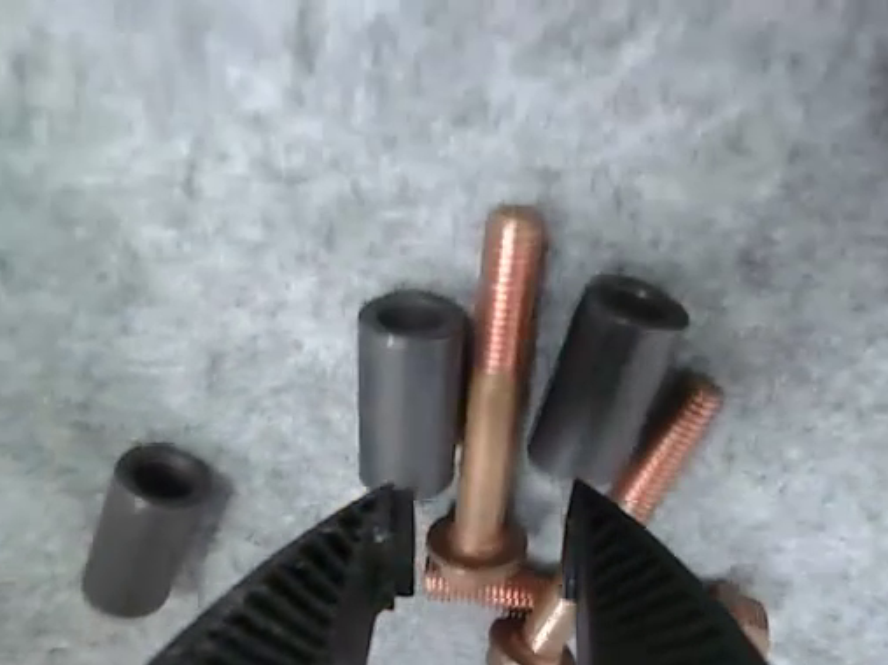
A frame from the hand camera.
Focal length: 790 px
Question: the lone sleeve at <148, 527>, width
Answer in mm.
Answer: approximately 18 mm

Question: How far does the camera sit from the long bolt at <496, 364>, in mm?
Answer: approximately 134 mm

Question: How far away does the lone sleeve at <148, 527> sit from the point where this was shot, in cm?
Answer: approximately 14.4 cm

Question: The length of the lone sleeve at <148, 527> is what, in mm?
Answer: approximately 36 mm

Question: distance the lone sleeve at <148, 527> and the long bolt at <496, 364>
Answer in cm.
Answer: approximately 7.0 cm

